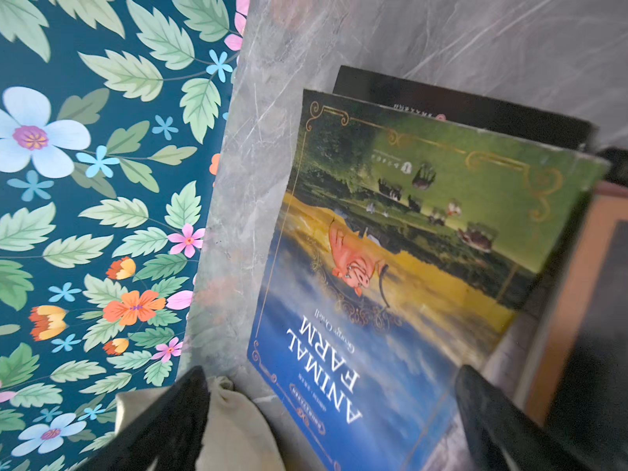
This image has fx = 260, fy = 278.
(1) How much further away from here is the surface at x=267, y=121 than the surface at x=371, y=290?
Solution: 13.6 cm, approximately.
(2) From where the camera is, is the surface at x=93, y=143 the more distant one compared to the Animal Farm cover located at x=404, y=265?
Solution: yes
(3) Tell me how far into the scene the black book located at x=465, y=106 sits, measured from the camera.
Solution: Looks like 12.7 cm.
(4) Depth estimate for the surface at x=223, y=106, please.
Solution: Roughly 35.1 cm from the viewpoint.
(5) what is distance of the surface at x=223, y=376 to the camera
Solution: The depth is 37.3 cm.
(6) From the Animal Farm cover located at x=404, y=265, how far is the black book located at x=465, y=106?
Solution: Approximately 7.9 cm.
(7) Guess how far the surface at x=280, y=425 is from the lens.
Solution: Close to 28.2 cm.
